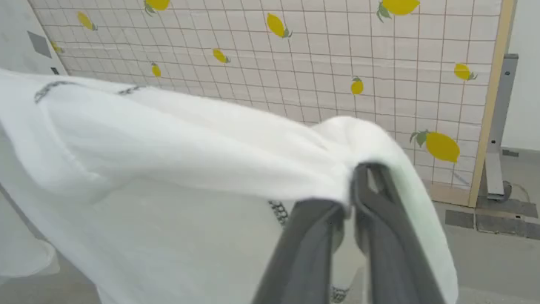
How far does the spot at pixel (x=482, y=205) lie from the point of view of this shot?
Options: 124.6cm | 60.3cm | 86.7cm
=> 86.7cm
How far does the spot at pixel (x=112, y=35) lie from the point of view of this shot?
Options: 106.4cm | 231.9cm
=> 106.4cm
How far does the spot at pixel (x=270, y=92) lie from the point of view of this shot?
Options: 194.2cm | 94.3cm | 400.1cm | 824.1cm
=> 94.3cm
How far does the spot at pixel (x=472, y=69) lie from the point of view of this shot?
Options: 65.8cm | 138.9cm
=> 65.8cm
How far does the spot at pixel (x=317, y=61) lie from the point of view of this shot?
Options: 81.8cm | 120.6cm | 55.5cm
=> 81.8cm
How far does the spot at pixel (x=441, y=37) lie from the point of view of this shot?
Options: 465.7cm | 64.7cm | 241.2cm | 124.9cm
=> 64.7cm
